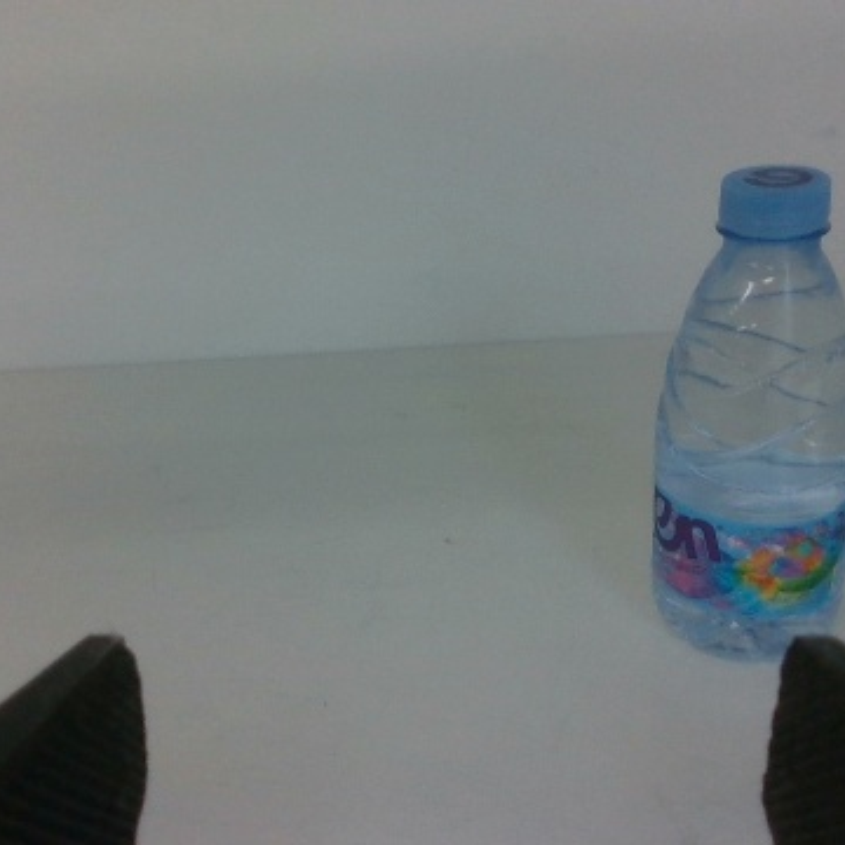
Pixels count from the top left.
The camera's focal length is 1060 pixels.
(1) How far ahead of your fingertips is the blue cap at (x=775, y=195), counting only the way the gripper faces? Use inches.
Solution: About 8.5 inches
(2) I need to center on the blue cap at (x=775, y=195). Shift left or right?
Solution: Right
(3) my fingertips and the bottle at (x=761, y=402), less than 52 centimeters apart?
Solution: Yes
